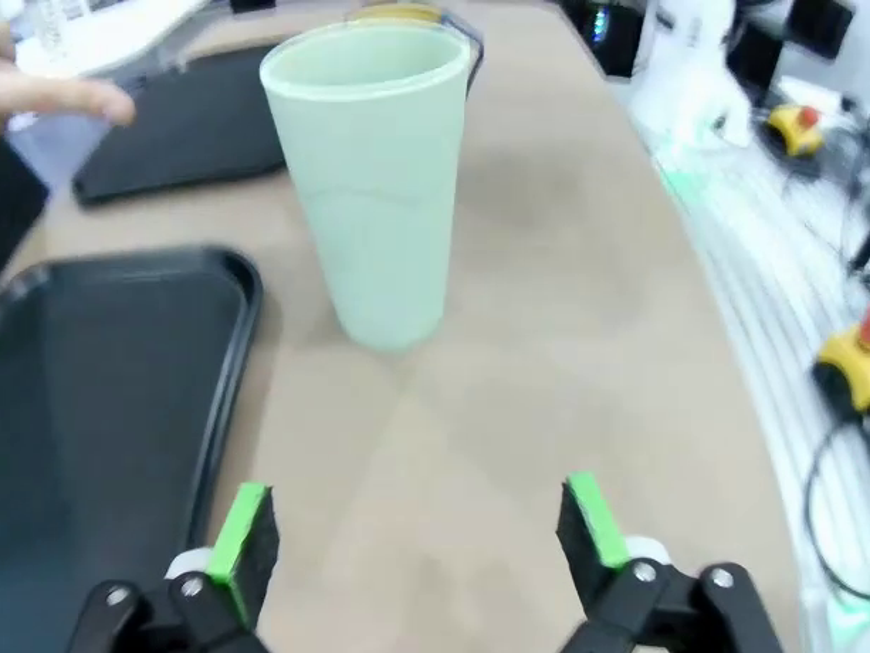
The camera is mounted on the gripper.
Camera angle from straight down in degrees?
39
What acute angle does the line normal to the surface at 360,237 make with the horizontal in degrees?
3
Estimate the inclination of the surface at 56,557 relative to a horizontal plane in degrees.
1
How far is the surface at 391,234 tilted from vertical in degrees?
3
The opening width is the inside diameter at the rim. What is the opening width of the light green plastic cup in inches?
3.2
